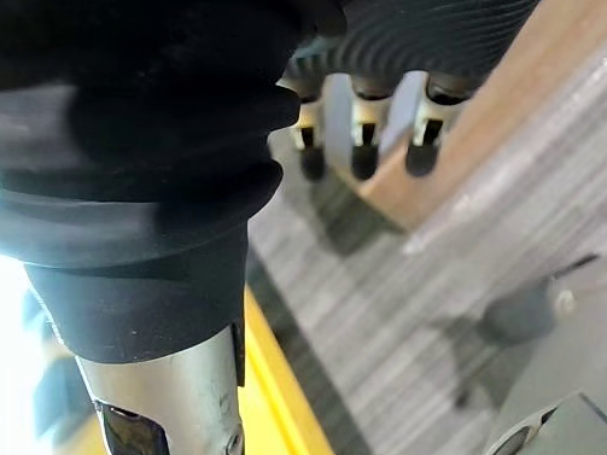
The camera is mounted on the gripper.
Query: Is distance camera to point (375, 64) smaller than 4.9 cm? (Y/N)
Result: N
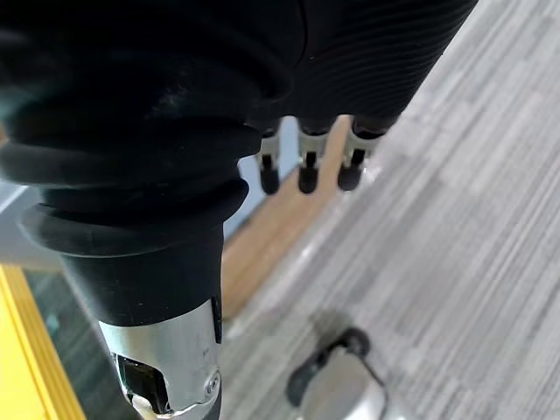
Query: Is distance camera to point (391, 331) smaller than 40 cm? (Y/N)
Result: N
